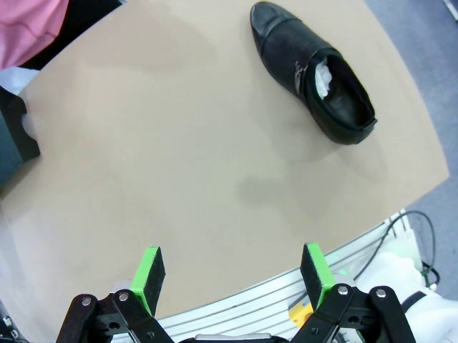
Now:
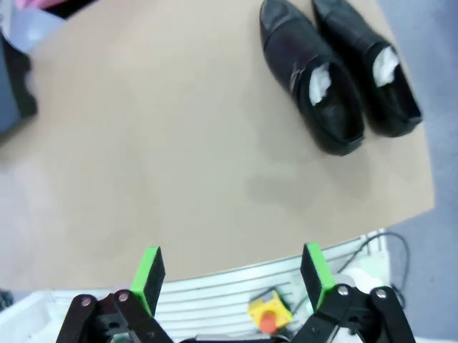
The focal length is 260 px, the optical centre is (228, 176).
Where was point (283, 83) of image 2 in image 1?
[285, 84]
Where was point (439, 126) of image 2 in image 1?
[432, 101]
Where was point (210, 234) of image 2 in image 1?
[241, 247]
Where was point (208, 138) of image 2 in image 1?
[222, 151]
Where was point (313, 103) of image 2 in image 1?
[322, 98]
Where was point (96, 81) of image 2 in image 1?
[98, 113]
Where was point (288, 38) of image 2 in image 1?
[283, 40]
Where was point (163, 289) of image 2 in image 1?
[198, 312]
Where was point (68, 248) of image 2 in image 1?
[94, 287]
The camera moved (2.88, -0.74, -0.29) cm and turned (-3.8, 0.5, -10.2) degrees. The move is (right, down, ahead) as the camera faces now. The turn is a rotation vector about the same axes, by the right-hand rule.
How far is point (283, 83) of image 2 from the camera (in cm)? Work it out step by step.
Match in image 1: (285, 84)
Lens distortion: too large to triangulate
Depth ≈ 36.3 cm
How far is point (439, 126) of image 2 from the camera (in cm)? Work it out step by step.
Match in image 1: (432, 101)
Lens distortion: too large to triangulate
Depth ≈ 110.4 cm
